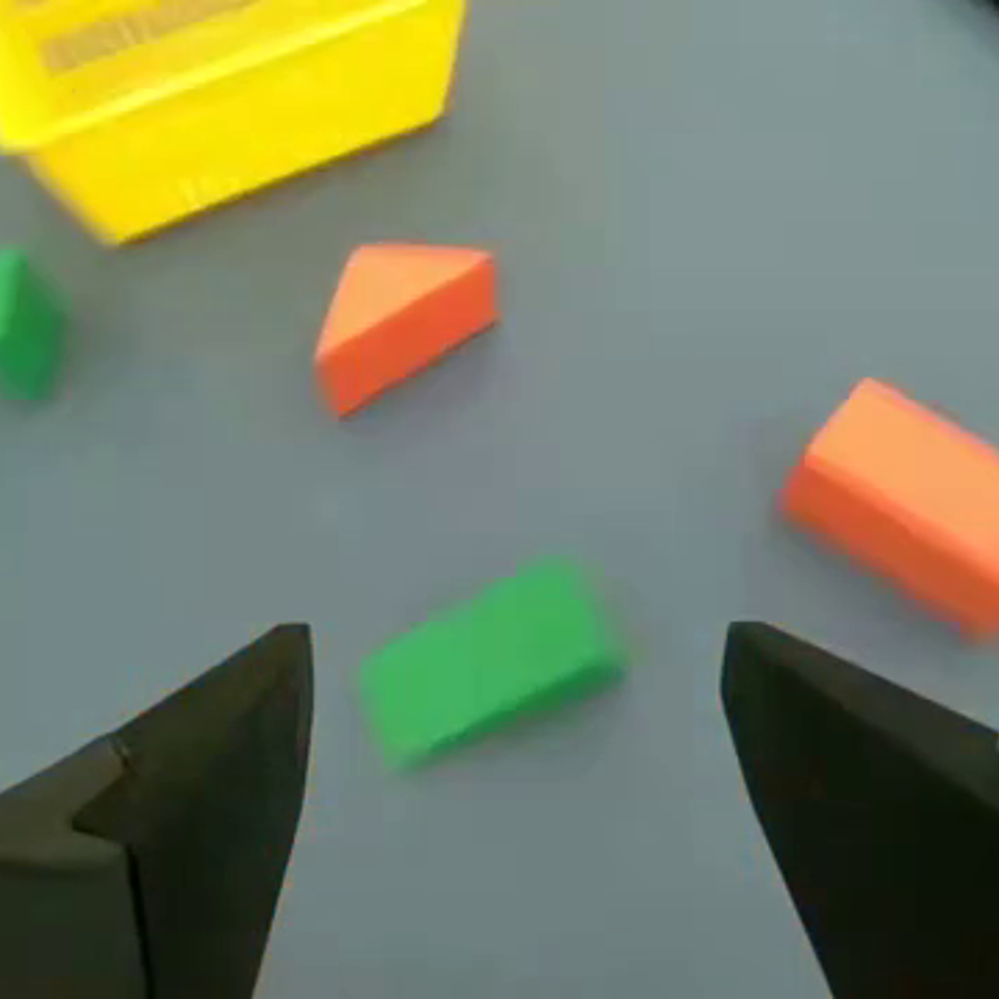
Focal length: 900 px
Q: From the camera's view, to reach the salmon rectangle, which way must the green block @ (489, 659) travel horizontally?
A: right
B: left
A: A
Q: right or left: where does the salmon triangle have to go to get to the salmon rectangle?
A: left
B: right
A: B
Q: Is the measured width of the green block @ (489, 659) above 20 mm?
A: Yes
B: No
A: A
Q: With the gripper camera view in mind, would the salmon triangle be wider than 18 mm?
A: Yes
B: No
A: A
